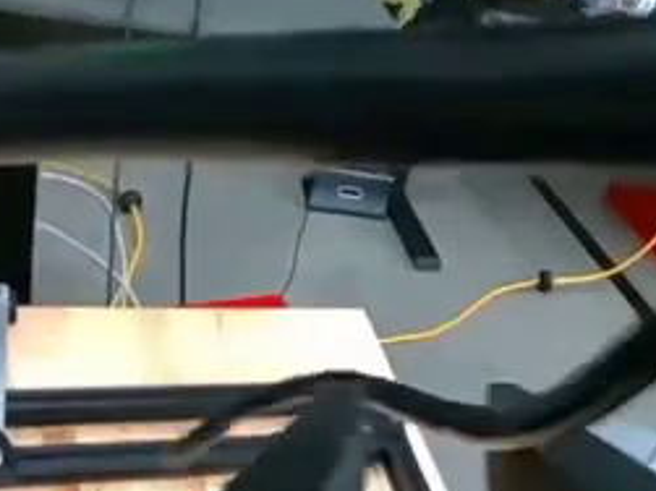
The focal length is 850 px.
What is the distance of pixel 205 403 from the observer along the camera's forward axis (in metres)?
0.653

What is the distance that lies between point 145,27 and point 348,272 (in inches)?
63.84

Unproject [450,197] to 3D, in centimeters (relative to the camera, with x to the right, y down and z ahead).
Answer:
(41.5, -16.1, 283.4)

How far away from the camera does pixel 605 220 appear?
9.708 feet

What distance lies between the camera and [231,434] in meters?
0.647

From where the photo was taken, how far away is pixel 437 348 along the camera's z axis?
6.999 feet

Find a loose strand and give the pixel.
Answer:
[544, 403]

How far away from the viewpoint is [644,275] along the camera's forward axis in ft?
8.846

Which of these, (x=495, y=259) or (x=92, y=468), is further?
(x=495, y=259)

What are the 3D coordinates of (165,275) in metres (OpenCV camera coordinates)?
(-0.402, 0.076, 2.119)

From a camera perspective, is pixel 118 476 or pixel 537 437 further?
pixel 118 476

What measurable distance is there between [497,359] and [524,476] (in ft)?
6.962

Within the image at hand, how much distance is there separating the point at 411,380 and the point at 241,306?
1275mm

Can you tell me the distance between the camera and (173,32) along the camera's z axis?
0.740 metres

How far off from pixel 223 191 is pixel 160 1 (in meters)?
1.758

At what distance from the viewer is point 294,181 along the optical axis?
2.668 metres

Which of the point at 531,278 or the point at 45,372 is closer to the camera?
the point at 45,372

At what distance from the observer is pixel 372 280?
231.1 centimetres
